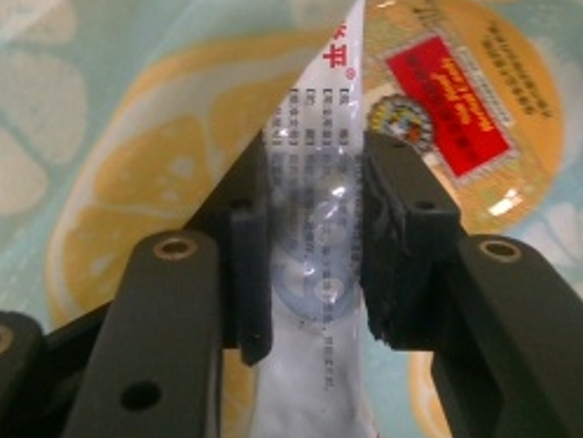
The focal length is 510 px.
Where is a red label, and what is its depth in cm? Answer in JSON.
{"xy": [462, 106], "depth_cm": 13.3}
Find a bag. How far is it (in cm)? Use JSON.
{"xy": [317, 237], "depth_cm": 9.4}
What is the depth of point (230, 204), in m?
0.082
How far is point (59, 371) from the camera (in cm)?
6.7
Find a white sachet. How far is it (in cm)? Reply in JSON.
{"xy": [312, 411], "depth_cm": 9.8}
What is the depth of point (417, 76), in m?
0.133
